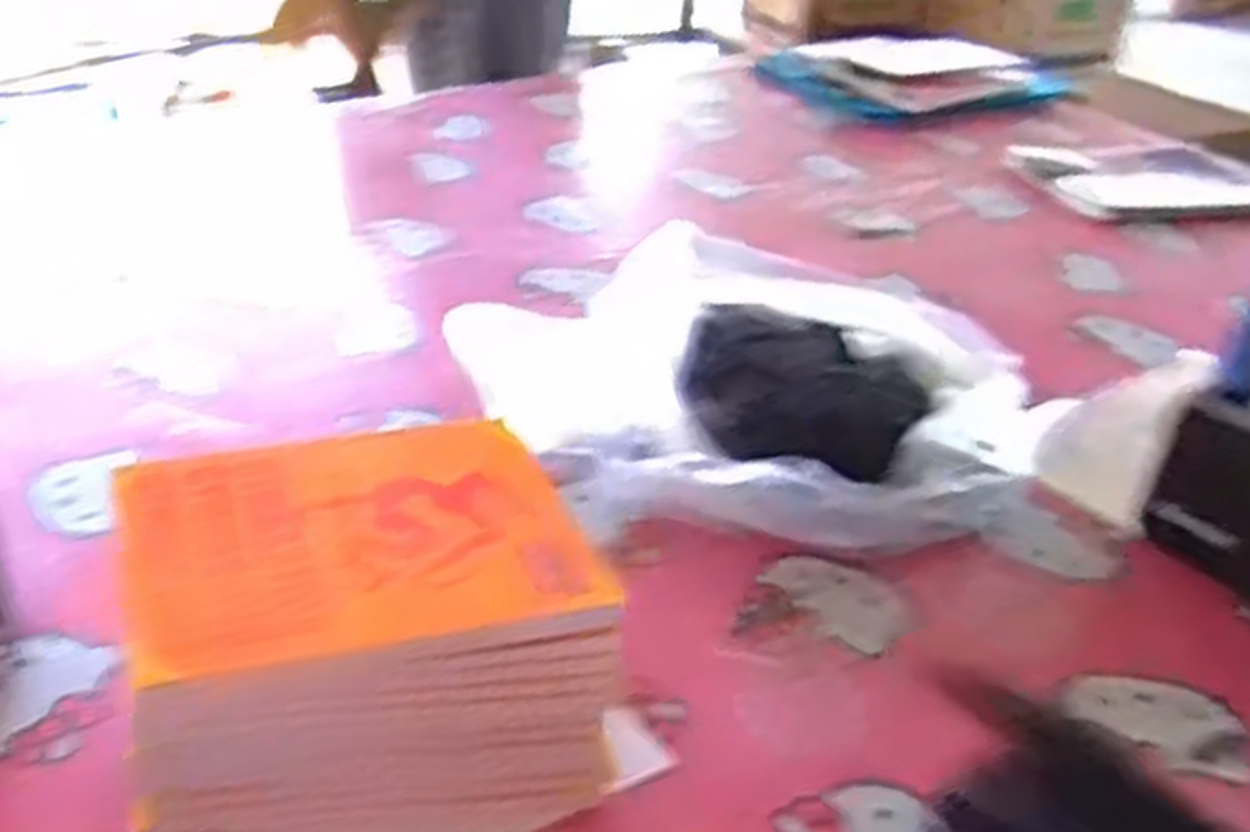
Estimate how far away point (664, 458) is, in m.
0.786
